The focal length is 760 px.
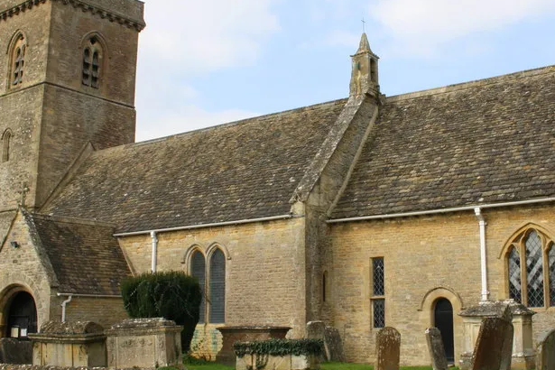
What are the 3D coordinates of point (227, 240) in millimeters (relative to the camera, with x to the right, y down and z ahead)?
(-1539, 1737, 24215)

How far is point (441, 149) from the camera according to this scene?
74.0ft

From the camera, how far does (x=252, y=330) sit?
21.5m

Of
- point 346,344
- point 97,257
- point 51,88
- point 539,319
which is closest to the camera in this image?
point 539,319

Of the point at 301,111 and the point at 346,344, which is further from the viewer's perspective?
the point at 301,111

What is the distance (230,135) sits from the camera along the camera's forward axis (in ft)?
99.0

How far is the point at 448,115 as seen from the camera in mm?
24203

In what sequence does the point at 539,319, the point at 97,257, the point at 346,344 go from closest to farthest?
the point at 539,319, the point at 346,344, the point at 97,257

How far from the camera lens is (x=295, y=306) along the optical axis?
21837mm

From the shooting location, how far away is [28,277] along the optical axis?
940 inches

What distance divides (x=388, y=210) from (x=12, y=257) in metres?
12.0

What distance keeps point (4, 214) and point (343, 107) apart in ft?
52.1

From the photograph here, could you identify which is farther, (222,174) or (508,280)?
(222,174)

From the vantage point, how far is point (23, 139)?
1359 inches

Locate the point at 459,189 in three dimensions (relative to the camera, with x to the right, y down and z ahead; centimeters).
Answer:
(491, 11, 2028)

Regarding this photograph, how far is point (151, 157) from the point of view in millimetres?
32135

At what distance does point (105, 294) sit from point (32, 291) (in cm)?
215

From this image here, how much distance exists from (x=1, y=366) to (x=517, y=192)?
41.9 feet

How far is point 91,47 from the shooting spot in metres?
36.4

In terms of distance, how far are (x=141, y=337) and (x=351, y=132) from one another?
11.8 metres

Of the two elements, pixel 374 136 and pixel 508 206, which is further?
pixel 374 136

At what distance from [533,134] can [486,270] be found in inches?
170

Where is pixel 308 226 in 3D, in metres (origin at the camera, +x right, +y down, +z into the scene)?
(0.88, 1.20, 21.82)
